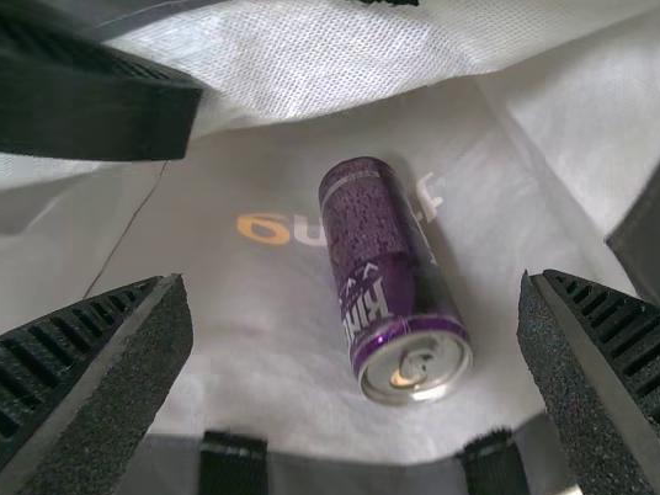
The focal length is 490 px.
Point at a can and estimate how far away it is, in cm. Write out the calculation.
Position in the image: (386, 269)
Edge pixels: (336, 291), (438, 269)
Span in the image = √((438 - 336)² + (291 - 269)²) = 104 px
True span ≈ 5.2 cm
Distance = focal length × true span / span in the image = 490 × 5.2 / 104 = 24.5 cm
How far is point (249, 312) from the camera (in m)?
0.25
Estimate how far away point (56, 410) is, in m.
0.07
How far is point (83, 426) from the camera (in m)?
0.07
